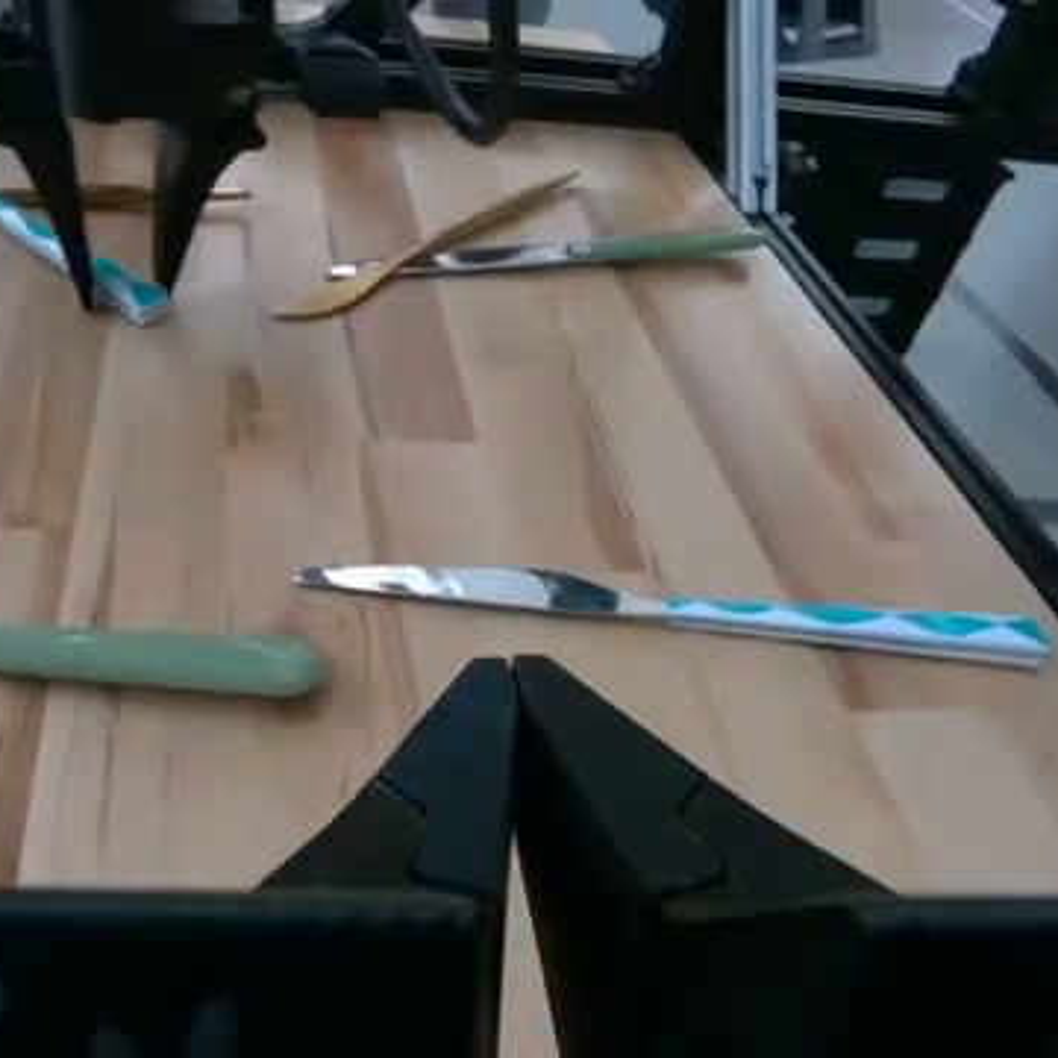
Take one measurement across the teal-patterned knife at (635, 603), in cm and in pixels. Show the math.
Actual span ≈ 22.8 cm
Edges: (304, 572), (1047, 643)
Apparent span = sqrt((1047 - 304)^2 + (643 - 572)^2) = 746 px
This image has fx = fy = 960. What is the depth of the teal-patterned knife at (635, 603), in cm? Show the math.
Distance = focal length * actual span / apparent span = 960 * 22.8 / 746 = 29.3 cm
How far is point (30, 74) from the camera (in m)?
0.299
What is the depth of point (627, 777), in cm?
7.4
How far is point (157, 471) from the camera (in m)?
0.307
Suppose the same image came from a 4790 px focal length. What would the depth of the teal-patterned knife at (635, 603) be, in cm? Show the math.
Distance = focal length * actual span / apparent span = 4790 * 22.8 / 746 = 146.4 cm
